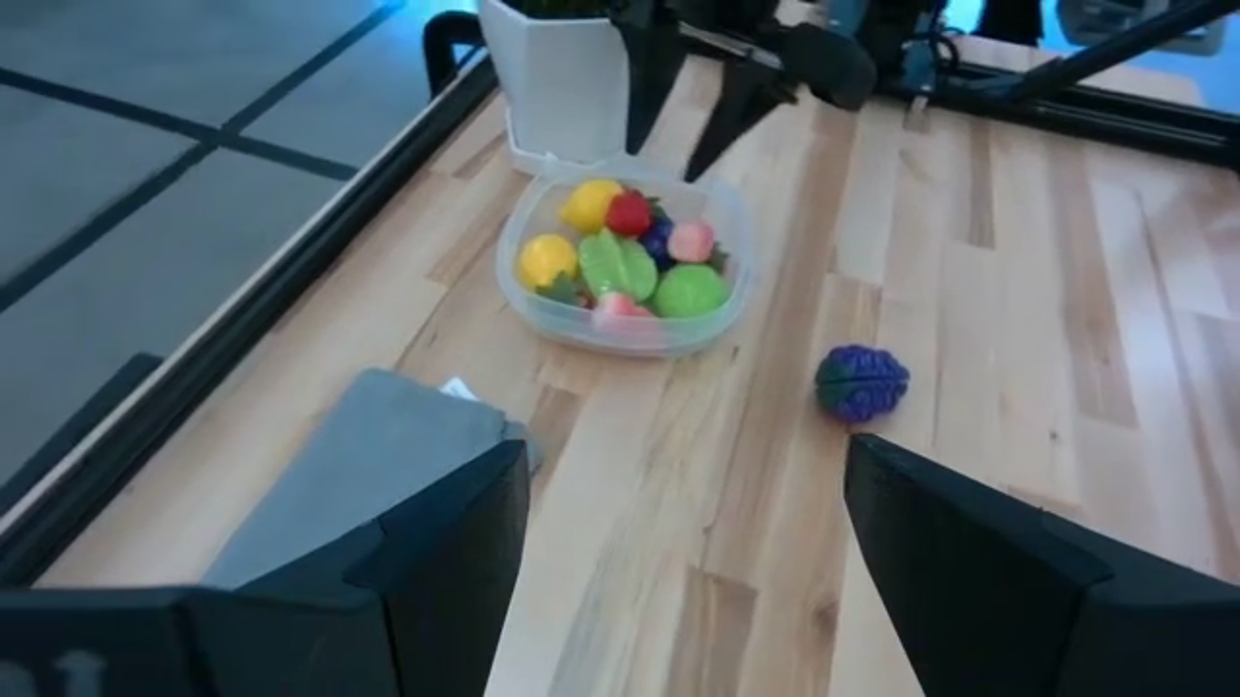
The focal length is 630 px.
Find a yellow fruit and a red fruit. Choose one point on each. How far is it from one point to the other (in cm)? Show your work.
Yellow fruit: at (584, 212), depth ~ 47.3 cm
Red fruit: at (630, 215), depth ~ 44.1 cm
Difference across the image ~ 3.6 cm
Depth difference = 47.3 - 44.1 = 3.2 cm
Total distance = sqrt(difference across the image**2 + depth difference**2) = sqrt(3.6**2 + 3.2**2) = 4.8 cm
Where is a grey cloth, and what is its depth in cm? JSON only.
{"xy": [402, 432], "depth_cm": 37.4}
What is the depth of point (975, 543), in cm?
7.1
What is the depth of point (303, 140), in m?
1.992
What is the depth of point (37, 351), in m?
1.435
